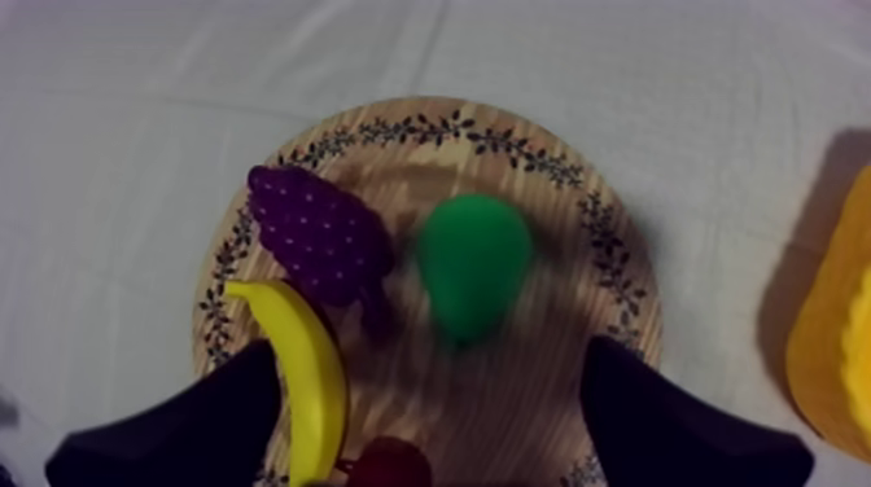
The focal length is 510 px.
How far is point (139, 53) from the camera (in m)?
0.397
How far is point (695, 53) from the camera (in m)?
0.316
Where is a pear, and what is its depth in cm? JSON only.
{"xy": [471, 263], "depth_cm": 25.6}
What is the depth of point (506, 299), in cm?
26.8
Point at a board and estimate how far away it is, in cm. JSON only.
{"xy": [519, 400], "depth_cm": 28.6}
